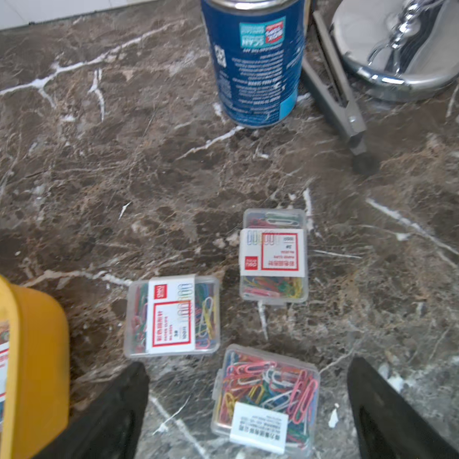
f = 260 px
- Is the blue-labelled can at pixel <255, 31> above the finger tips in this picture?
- Yes.
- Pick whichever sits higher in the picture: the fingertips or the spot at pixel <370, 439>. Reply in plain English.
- The fingertips are higher in the picture.
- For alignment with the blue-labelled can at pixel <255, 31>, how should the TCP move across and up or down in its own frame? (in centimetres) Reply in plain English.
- Shift it 0.3 cm right and 12.2 cm up.
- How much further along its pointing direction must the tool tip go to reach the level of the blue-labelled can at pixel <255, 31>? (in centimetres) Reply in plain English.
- About 15.0 cm along the axis.
